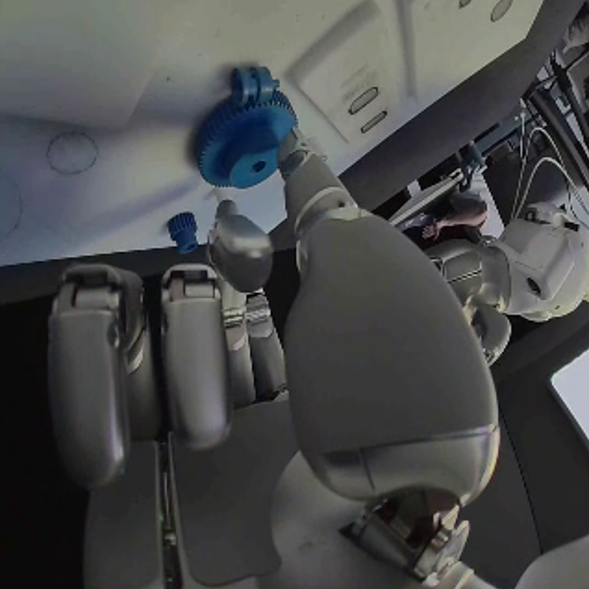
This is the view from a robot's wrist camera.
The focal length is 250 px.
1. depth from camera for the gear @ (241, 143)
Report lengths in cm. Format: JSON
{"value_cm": 10.8}
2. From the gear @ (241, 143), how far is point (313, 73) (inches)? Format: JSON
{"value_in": 1.8}
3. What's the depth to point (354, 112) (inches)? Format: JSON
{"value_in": 5.8}
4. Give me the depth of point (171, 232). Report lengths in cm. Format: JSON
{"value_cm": 17.3}
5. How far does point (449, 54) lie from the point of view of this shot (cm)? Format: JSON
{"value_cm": 12.4}
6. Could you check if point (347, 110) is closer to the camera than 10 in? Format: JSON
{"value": true}
